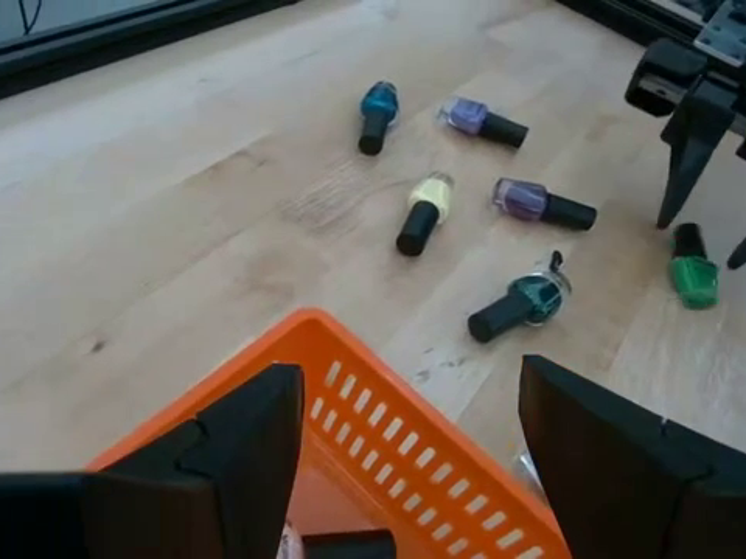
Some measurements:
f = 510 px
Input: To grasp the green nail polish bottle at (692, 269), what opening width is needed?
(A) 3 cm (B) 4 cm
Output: A
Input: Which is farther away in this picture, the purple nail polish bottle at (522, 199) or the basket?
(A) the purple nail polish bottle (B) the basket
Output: A
